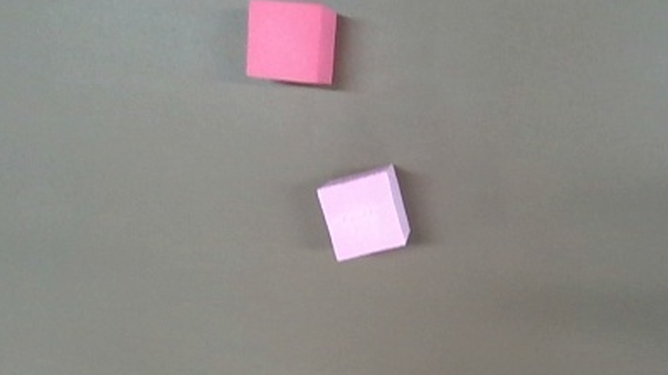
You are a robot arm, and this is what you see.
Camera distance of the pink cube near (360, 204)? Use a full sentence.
From the viewpoint of this photo, the pink cube near (360, 204) is 53.6 cm away.
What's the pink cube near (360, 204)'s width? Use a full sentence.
Side to side, the width of the pink cube near (360, 204) is about 6.4 cm.
